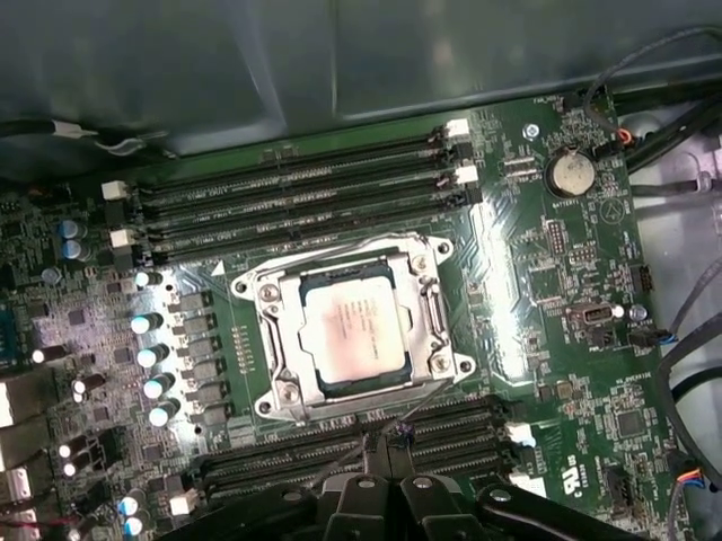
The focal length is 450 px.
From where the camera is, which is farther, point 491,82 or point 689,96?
point 689,96

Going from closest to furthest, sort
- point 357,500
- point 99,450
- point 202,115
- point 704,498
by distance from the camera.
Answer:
point 357,500 < point 202,115 < point 99,450 < point 704,498

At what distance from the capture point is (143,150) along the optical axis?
193mm

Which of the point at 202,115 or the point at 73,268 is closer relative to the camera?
the point at 202,115

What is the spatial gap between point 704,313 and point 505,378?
4.63 inches

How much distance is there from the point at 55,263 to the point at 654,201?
0.982ft

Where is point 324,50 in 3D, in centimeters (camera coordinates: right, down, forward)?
(-1.1, -7.1, 13.9)

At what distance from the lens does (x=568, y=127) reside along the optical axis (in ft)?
0.71

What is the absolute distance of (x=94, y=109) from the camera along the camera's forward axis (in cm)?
15.2

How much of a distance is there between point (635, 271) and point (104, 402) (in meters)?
0.26

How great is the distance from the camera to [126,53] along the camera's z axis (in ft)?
0.40

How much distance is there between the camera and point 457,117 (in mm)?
212

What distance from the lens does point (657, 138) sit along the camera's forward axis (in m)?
0.23

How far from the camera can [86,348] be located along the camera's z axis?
20.3cm

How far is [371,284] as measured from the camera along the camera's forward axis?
0.660 ft

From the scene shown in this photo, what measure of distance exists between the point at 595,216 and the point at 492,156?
59 mm

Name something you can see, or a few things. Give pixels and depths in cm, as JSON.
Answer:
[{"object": "motherboard socket", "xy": [273, 294], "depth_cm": 20.2}]

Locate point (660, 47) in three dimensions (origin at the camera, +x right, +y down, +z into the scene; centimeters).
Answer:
(12.8, -9.8, 18.8)
